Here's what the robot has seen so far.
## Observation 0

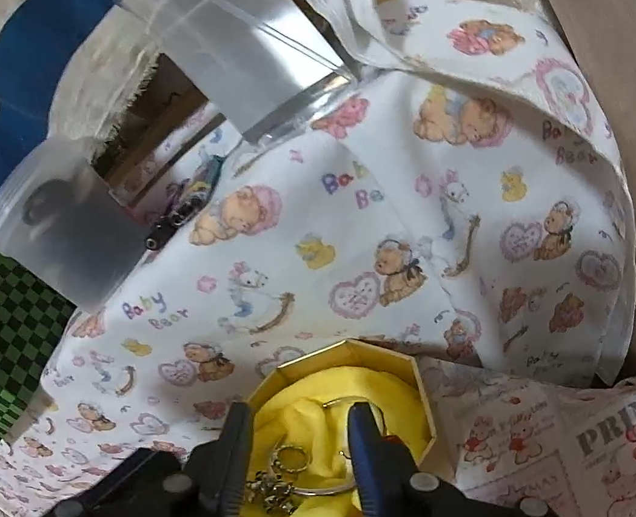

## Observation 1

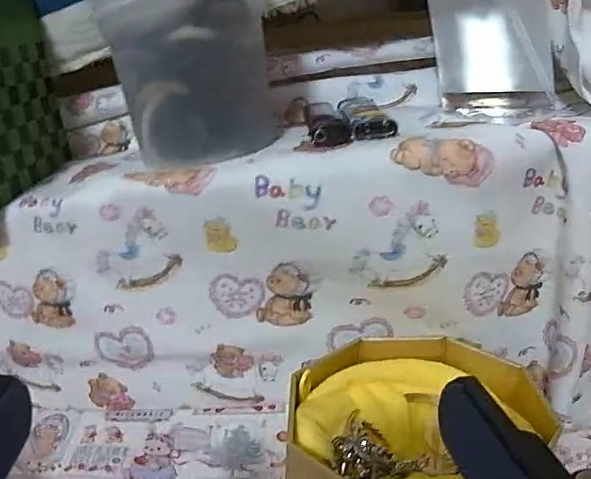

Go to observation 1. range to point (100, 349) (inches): 10.0
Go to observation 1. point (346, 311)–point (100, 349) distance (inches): 5.5
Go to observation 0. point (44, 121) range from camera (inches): 8.2
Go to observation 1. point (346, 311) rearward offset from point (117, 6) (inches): 2.0
